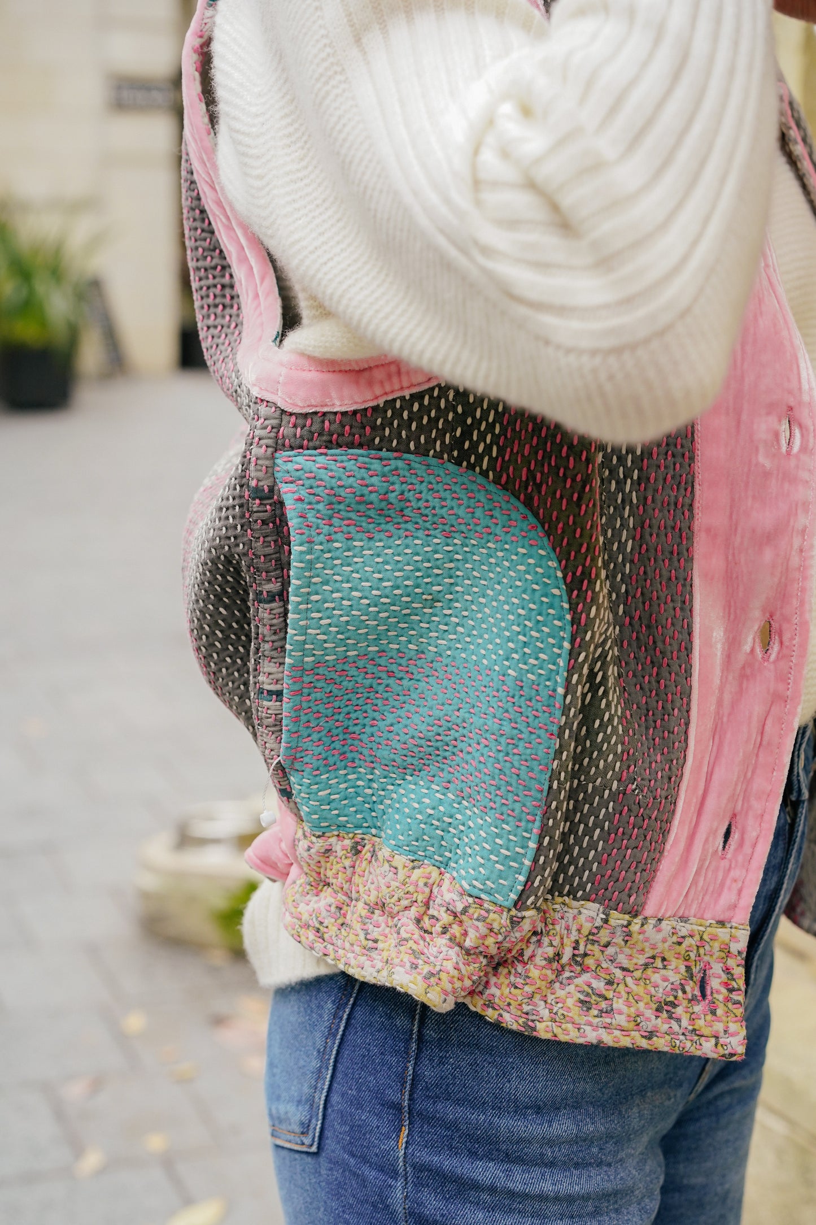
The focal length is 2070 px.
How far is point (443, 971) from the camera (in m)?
1.030
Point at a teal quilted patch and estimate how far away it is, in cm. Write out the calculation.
Position in the image: (422, 660)
Opposite edges: (378, 455), (470, 892)
Size in the image = sqrt((470 - 378)**2 + (892 - 455)**2) = 447 px
Physical size ~ 22.1 cm
Distance = focal length * physical size / size in the image = 2070 * 22.1 / 447 = 102.3 cm
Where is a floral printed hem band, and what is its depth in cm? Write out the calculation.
Position in the image: (523, 952)
Opposite edges: (288, 893), (739, 1011)
Size in the image = sqrt((739 - 288)**2 + (1011 - 893)**2) = 466 px
Physical size ~ 24.0 cm
Distance = focal length * physical size / size in the image = 2070 * 24.0 / 466 = 106.6 cm
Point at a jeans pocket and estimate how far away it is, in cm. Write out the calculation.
Position in the image: (304, 1056)
Opposite edges: (287, 1147), (319, 978)
Size in the image = sqrt((319 - 287)**2 + (1147 - 978)**2) = 172 px
Physical size ~ 9.4 cm
Distance = focal length * physical size / size in the image = 2070 * 9.4 / 172 = 113.1 cm
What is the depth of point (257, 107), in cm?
99.2
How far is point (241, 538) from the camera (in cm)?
106.1
